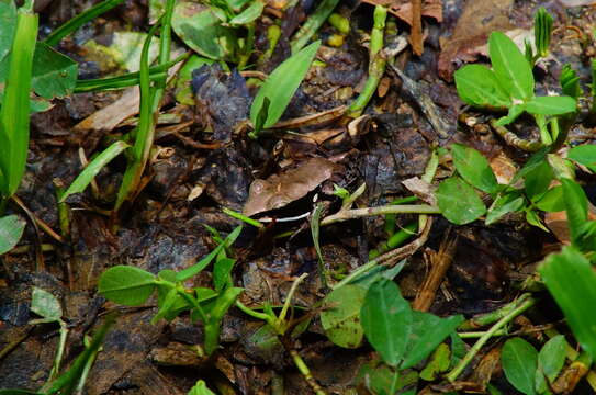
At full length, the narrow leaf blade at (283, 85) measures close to 4.5 centimetres.
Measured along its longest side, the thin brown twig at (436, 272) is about 3.4 centimetres.
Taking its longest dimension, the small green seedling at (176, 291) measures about 5.1 centimetres.
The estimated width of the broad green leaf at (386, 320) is 1.7 centimetres.
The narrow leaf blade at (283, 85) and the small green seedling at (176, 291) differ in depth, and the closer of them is the small green seedling.
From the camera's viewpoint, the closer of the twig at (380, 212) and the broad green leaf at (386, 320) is the broad green leaf.
